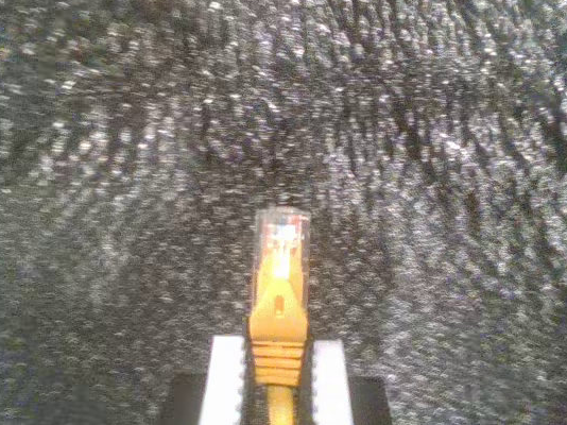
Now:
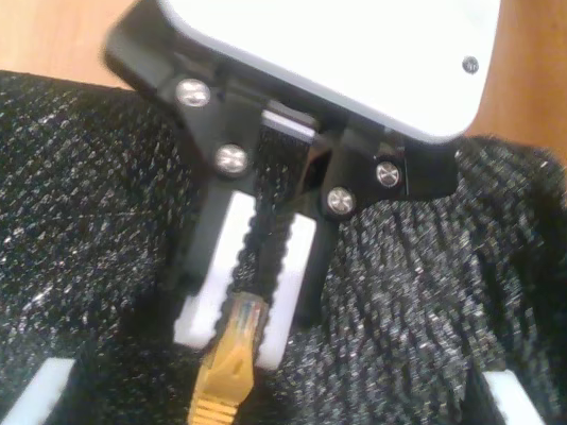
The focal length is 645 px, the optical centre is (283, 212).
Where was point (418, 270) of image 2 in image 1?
[491, 52]
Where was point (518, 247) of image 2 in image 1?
out of view
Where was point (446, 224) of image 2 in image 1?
out of view
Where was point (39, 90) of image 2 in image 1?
out of view
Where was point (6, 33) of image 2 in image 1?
out of view
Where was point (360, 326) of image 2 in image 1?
[402, 146]
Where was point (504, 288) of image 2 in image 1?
out of view
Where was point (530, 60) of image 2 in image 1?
out of view
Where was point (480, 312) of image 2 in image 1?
out of view
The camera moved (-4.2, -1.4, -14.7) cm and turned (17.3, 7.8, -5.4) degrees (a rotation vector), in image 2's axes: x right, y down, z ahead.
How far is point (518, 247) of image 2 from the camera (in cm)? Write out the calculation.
Match in image 1: out of view, so can't triangulate
Depth ≈ 50.2 cm
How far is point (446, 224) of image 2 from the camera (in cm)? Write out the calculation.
Match in image 1: out of view, so can't triangulate
Depth ≈ 49.5 cm
